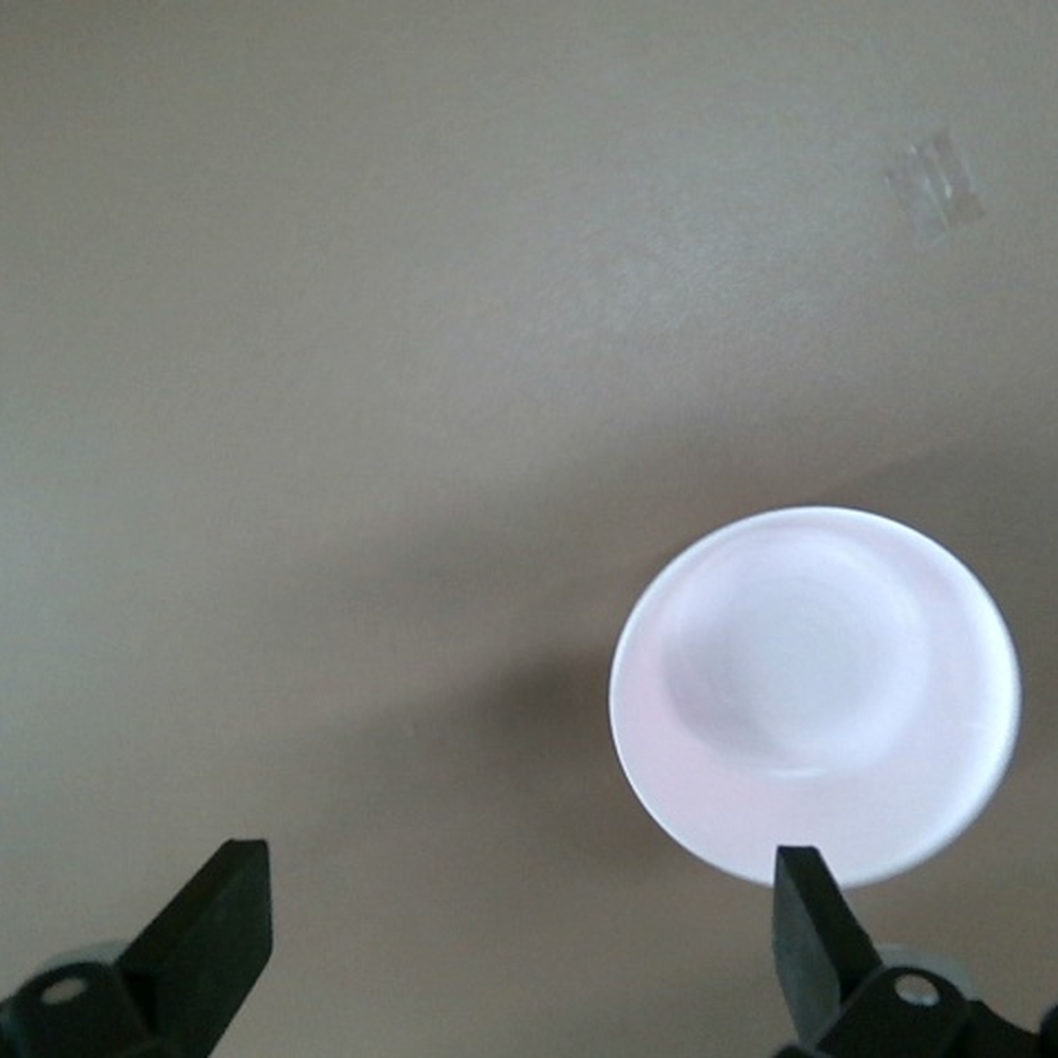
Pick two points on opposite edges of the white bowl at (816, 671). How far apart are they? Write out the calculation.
Actual size ≈ 12.7 cm
Edge pixels: (611, 696), (1019, 696)
Size in pixels = 1019 - 611 = 408 px
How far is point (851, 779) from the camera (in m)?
0.303
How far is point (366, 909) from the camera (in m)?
0.333
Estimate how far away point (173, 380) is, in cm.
30.2
